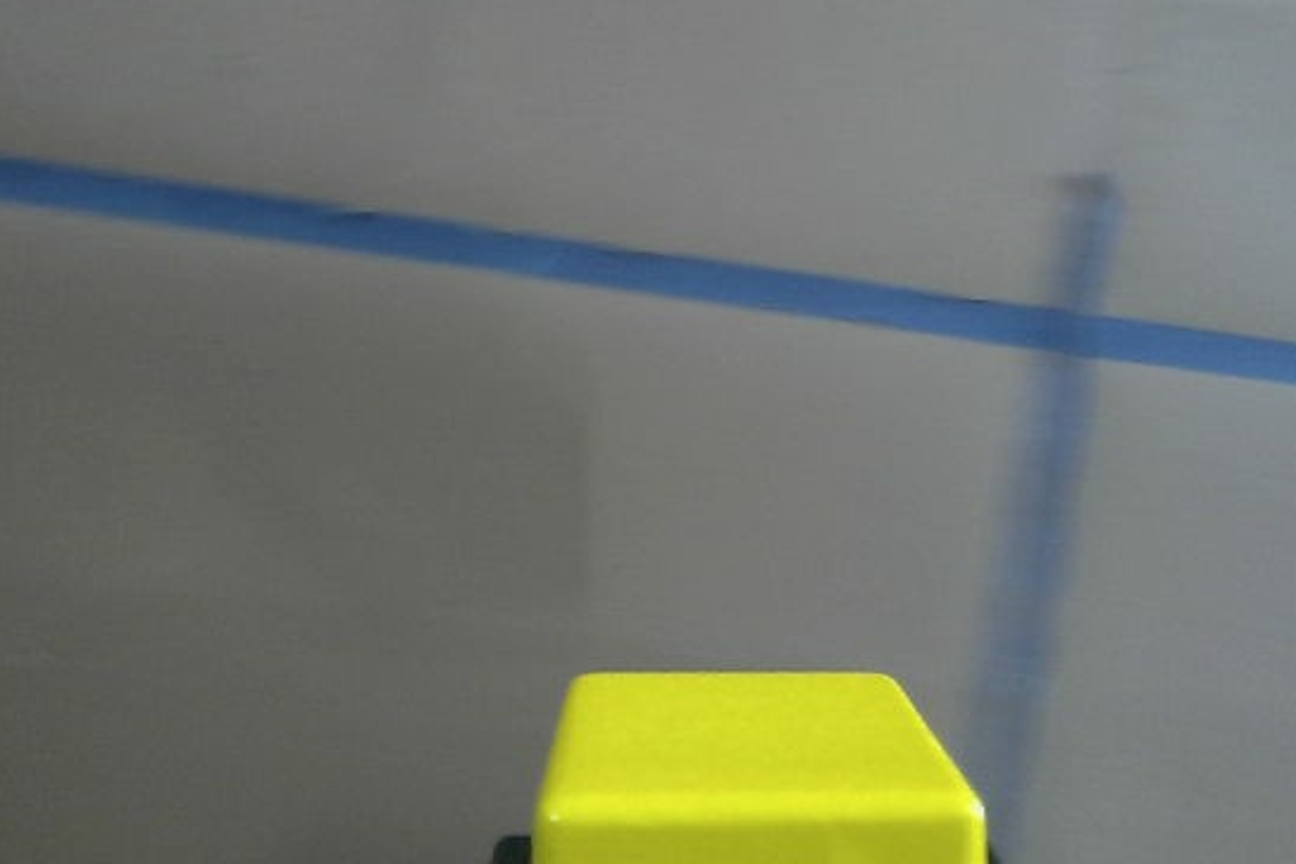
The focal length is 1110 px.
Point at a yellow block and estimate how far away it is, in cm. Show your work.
Location: (673, 767)
Endpoints: (549, 768), (956, 768)
Size in pixels = 956 - 549 = 407 px
Real size ≈ 4.9 cm
Distance = focal length · real size / size in pixels = 1110 · 4.9 / 407 = 13.4 cm
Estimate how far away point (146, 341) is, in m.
0.229
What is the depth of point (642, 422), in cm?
23.8
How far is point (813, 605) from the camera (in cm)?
23.9
